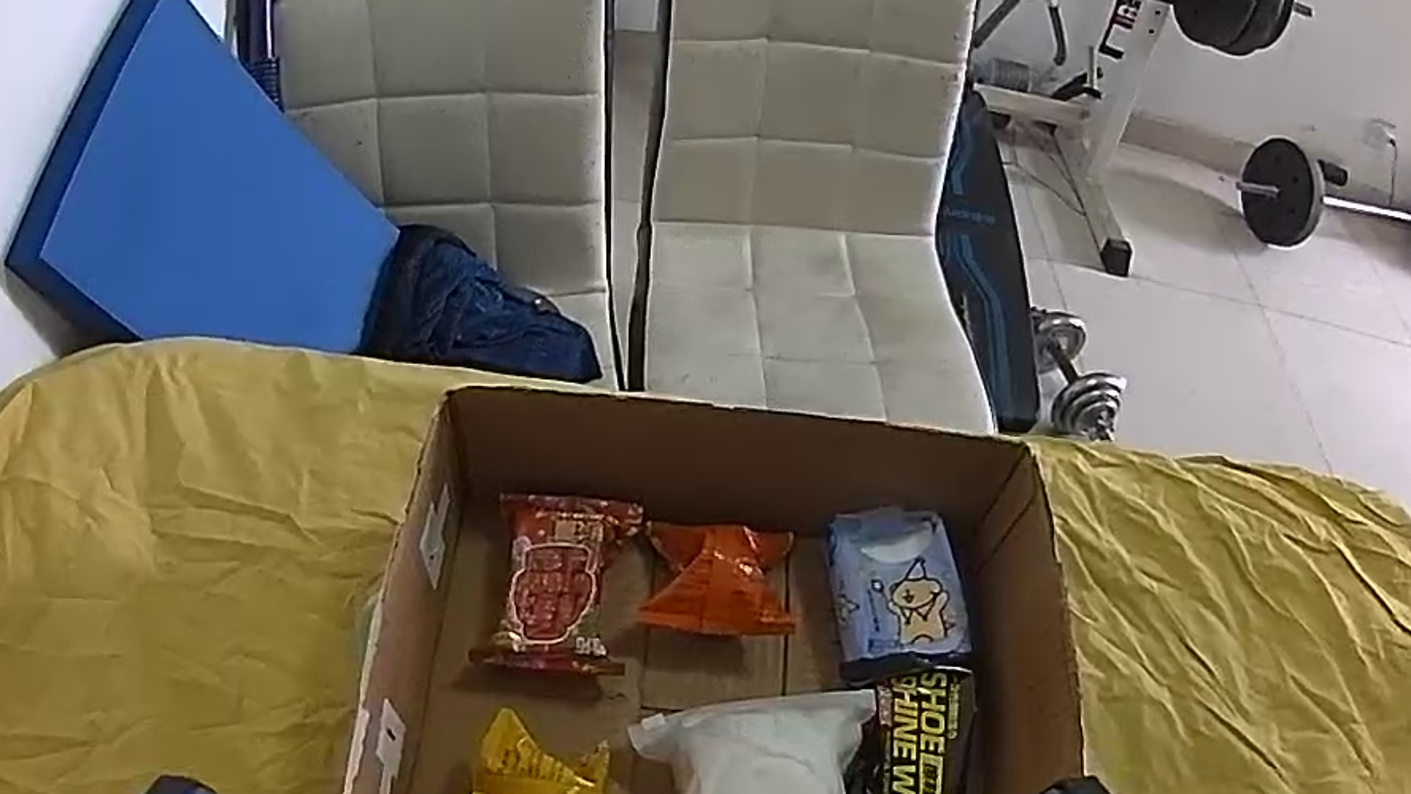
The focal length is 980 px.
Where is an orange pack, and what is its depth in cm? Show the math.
Position in the image: (716, 577)
Edges: (715, 526), (715, 637)
Size in pixels = 637 - 526 = 111 px
True size ≈ 5.9 cm
Distance = focal length * true size / size in pixels = 980 * 5.9 / 111 = 52.1 cm
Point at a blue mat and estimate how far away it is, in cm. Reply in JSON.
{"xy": [170, 200], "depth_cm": 70.4}
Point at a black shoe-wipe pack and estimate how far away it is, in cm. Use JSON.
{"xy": [916, 759], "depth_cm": 47.9}
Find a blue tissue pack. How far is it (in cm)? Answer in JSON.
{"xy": [897, 589], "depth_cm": 52.5}
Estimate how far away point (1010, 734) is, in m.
0.48
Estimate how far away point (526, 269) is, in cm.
112.4
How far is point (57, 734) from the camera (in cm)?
47.7
